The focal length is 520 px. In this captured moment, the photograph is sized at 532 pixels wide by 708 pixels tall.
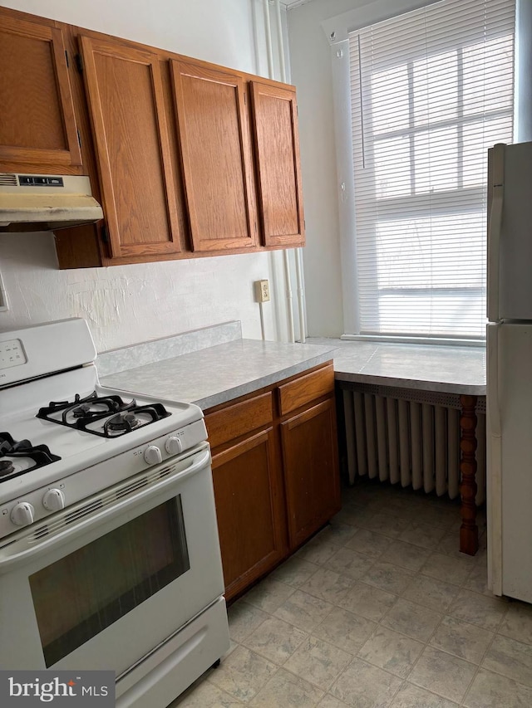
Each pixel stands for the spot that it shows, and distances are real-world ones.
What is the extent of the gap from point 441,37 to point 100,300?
2044mm

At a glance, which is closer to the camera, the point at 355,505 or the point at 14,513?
the point at 14,513

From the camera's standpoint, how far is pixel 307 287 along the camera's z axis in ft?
10.6

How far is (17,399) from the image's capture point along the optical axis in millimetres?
1742

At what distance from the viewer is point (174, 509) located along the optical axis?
61.9 inches

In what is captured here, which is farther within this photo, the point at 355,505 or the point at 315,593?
the point at 355,505

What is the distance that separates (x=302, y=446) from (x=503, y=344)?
3.03 ft

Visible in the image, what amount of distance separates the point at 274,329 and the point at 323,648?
67.2 inches

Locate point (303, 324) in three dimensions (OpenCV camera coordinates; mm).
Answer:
(232, -178, 3182)

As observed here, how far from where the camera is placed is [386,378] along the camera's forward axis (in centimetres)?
229

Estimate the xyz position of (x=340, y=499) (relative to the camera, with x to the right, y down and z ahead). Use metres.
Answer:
(0.37, 0.72, 2.58)

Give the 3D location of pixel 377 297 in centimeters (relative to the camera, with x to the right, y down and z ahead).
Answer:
(64, -33, 299)

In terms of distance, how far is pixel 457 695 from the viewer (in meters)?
1.59

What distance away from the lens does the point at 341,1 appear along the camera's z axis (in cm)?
276

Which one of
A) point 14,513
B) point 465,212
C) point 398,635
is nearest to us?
point 14,513

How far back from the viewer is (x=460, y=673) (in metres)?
1.67

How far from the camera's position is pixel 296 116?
2561 mm

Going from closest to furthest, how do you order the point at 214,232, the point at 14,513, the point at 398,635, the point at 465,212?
1. the point at 14,513
2. the point at 398,635
3. the point at 214,232
4. the point at 465,212

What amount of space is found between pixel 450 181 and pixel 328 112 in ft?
2.70

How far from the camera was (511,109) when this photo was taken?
2379 mm

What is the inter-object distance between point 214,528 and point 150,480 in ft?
1.11

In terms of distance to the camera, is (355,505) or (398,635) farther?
(355,505)

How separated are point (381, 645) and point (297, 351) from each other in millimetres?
1188
